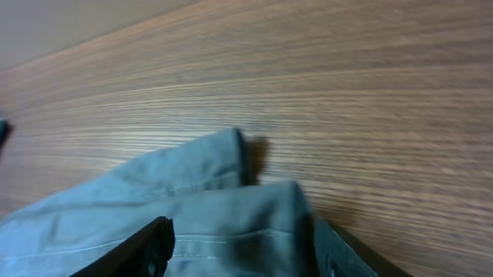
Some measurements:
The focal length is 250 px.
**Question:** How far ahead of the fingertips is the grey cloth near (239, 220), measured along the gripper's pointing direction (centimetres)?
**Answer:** 3.4 cm

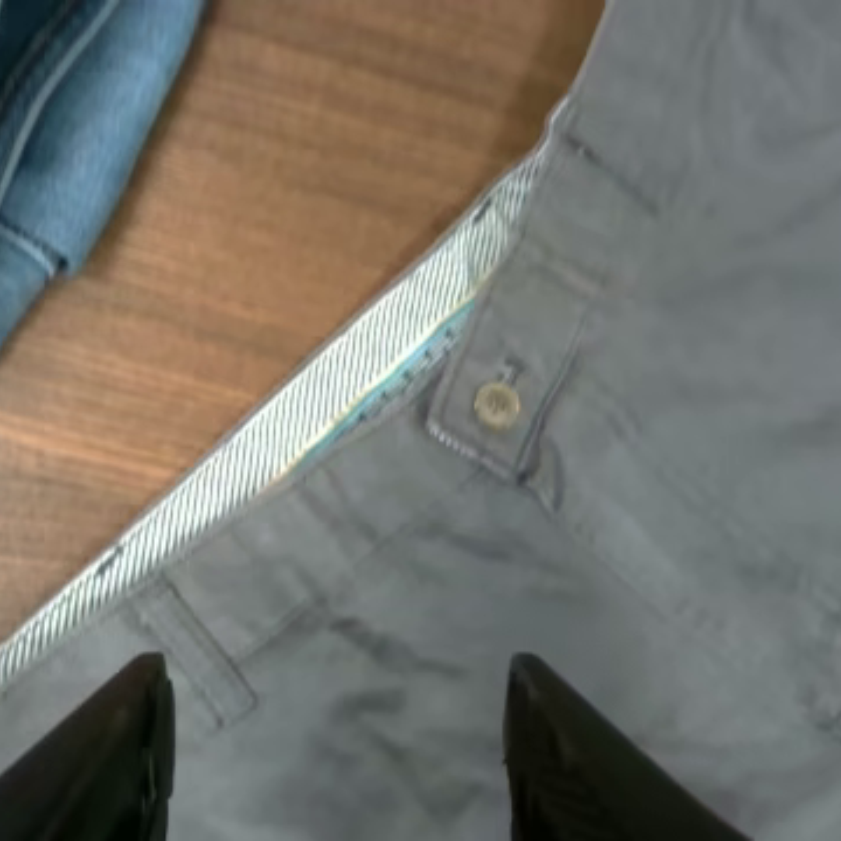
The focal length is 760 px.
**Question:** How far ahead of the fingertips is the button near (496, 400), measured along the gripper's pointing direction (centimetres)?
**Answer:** 15.9 cm

